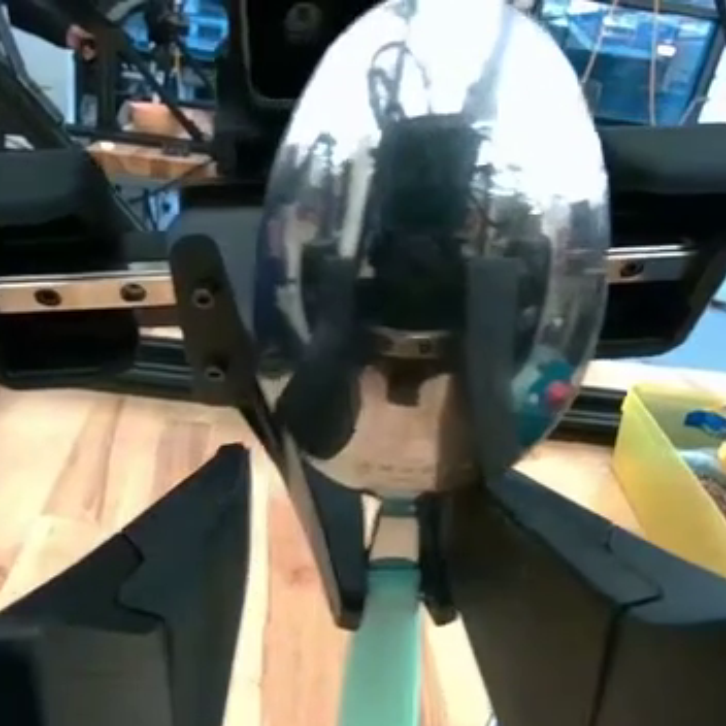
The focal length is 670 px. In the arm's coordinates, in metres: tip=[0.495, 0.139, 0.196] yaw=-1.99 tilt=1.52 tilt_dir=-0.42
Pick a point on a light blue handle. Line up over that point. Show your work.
Light blue handle: at (382, 673)
Where the gripper would land: (349, 541)
Gap right in the image ≈ 0.006 m
Gap up in the image ≈ -0.014 m
Image right, in the arm's axes = (cos(yaw), sin(yaw)) = (cos(-1.99), sin(-1.99)) = (-0.407, -0.913)
Image up, in the arm's axes = (-sin(yaw), cos(yaw)) = (0.913, -0.407)
Move = gap right × image right + gap up × image up = 0.006 × (-0.407, -0.913) + (-0.014) × (0.913, -0.407) = (-0.015, 0.000) m
Target = tip + move = (0.495, 0.139) + (-0.015, 0.000) = (0.480, 0.139) m
Length of the move = √((-0.015)² + 0.000²) = 0.015 m
Lined up already (within 0.02 m)? 0.015 < 0.02, so yes
